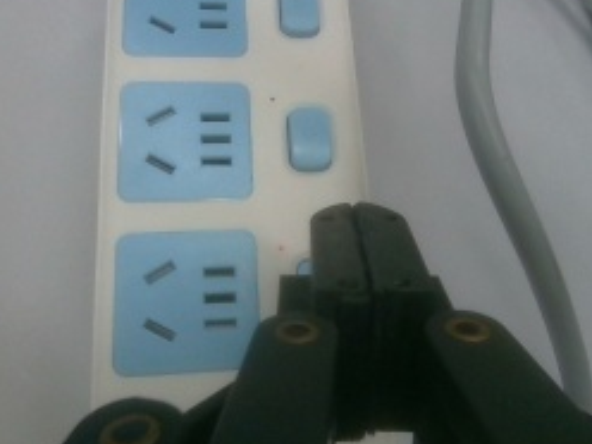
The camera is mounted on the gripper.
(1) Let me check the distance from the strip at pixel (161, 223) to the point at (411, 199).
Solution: 0.09 metres
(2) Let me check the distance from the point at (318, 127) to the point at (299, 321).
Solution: 0.08 metres
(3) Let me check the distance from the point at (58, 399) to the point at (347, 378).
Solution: 0.10 metres
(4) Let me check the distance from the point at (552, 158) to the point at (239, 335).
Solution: 0.13 metres
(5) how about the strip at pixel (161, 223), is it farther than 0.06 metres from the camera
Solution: Yes
